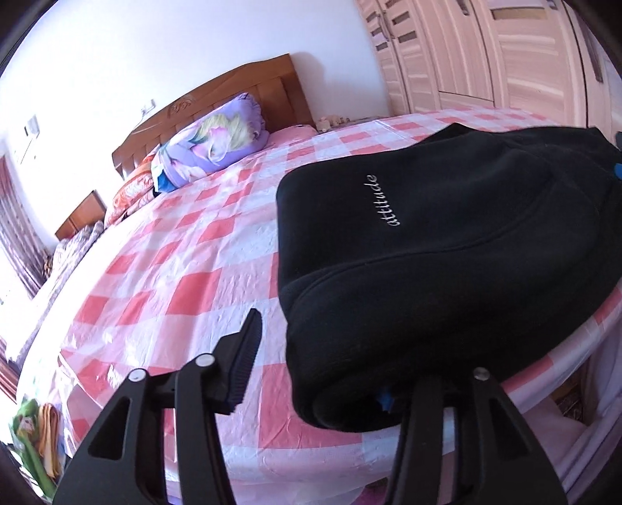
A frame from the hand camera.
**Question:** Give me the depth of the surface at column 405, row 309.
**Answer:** Depth: 78 mm.

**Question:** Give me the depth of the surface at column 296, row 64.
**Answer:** Depth: 1318 mm.

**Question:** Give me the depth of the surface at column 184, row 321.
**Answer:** Depth: 188 mm.

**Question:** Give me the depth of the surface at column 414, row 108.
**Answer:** Depth: 1142 mm.

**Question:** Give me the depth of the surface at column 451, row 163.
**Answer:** Depth: 167 mm.

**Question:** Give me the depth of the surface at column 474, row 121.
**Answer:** Depth: 354 mm.

